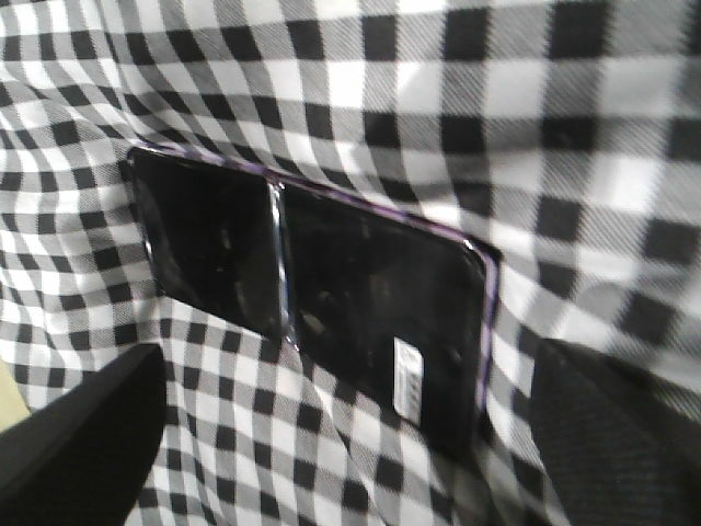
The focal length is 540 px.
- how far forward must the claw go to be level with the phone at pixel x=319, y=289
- ~6.8 cm
